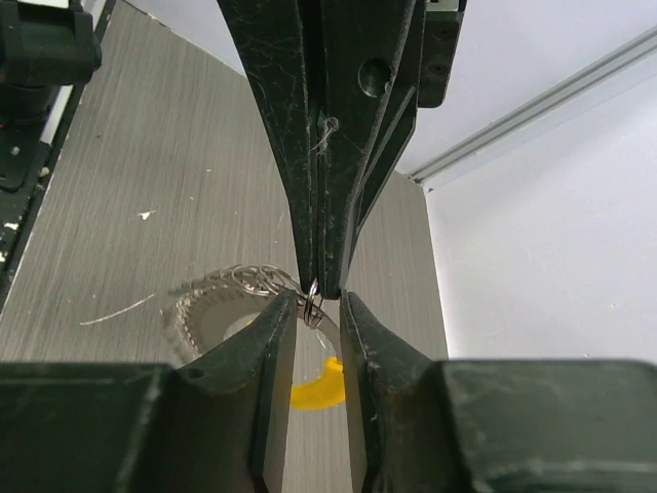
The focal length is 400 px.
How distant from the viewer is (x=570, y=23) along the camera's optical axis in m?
0.662

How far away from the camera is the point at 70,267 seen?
39.9 centimetres

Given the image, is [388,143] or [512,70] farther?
[512,70]

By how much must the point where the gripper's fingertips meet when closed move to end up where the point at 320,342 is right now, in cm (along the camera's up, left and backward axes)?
(-11.4, 0.1, -43.3)

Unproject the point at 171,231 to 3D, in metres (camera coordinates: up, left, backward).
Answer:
(0.024, 0.183, -0.488)

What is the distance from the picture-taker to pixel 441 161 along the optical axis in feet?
3.120

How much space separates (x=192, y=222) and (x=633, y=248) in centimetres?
66.3

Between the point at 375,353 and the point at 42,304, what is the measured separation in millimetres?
396

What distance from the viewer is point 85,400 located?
33 millimetres

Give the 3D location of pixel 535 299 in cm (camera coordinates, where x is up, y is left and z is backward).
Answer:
(-8.6, -38.0, -71.6)

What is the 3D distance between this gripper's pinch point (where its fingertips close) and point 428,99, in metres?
0.086

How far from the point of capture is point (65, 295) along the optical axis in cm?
38.7

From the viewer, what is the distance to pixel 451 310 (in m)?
0.837

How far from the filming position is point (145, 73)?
54.6cm

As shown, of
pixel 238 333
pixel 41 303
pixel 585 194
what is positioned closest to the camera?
pixel 238 333

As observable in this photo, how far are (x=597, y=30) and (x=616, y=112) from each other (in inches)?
5.57

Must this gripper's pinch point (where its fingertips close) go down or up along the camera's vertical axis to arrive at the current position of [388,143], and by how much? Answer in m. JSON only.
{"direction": "up", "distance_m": 0.058}

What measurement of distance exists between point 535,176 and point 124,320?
75.4cm

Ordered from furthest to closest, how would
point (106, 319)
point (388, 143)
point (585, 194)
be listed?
point (585, 194) → point (106, 319) → point (388, 143)

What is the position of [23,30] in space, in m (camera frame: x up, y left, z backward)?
(0.172, 0.233, -0.311)

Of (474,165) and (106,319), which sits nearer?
(106,319)

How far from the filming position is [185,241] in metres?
0.495

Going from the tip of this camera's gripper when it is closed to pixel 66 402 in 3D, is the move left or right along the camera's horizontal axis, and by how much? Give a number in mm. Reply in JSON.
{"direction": "left", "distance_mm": 19}

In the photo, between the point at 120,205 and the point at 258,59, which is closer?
the point at 258,59

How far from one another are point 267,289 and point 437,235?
0.809 m

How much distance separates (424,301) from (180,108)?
555mm

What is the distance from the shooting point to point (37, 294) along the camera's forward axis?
372 mm
